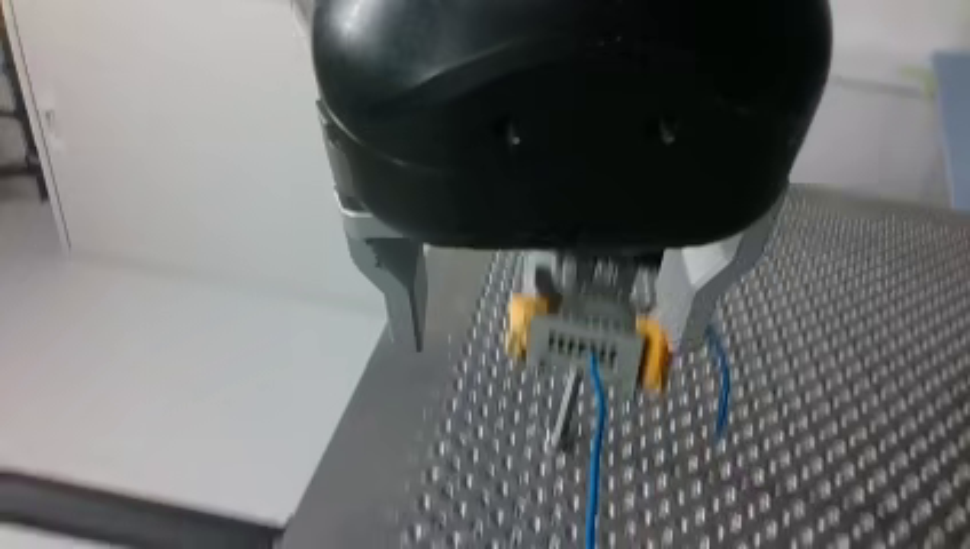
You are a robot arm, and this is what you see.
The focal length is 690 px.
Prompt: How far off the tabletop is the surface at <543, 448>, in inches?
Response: 0.0 inches

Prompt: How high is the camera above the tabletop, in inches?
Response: 11.9 inches

